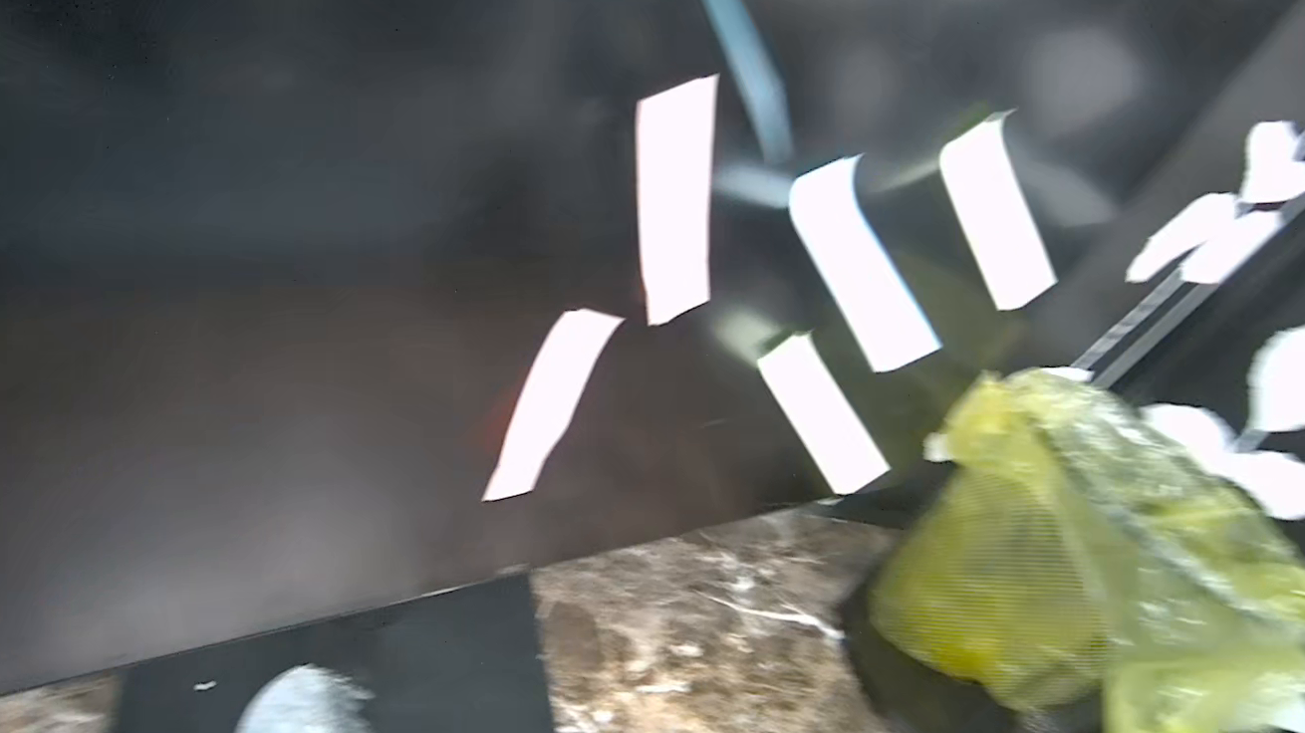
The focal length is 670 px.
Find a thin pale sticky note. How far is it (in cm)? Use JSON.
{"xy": [576, 341], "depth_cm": 23.1}
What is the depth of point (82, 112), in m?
0.131
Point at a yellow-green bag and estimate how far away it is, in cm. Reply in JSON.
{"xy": [1087, 569], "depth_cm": 44.4}
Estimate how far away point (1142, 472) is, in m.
0.575
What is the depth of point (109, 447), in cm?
18.3
